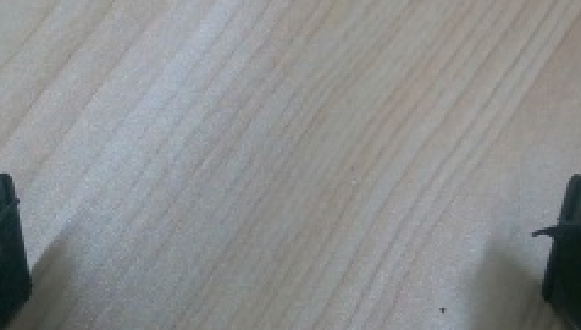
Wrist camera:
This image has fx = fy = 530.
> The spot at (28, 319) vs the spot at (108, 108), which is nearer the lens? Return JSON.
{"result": "spot at (28, 319)"}
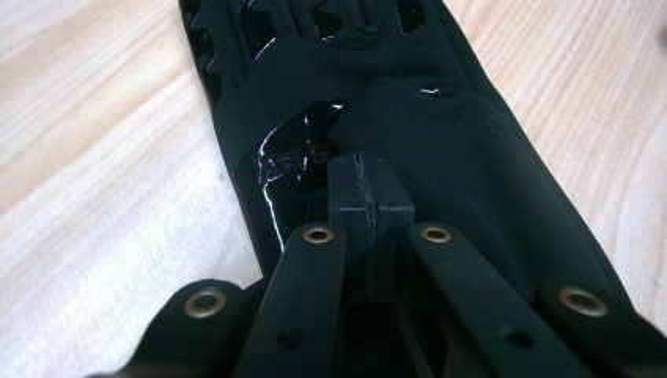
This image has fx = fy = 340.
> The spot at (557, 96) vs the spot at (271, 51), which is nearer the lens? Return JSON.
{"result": "spot at (271, 51)"}
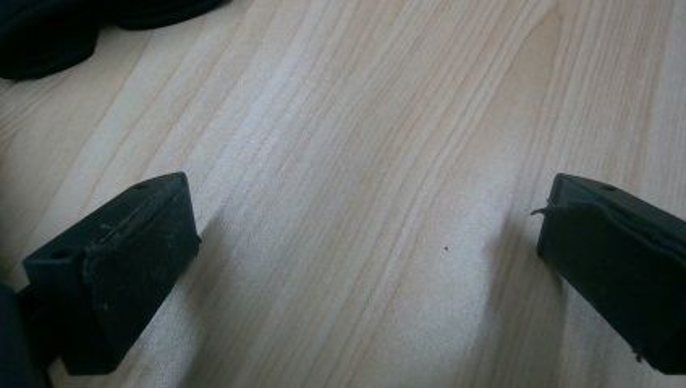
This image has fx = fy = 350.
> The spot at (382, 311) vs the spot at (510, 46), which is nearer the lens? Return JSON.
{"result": "spot at (382, 311)"}
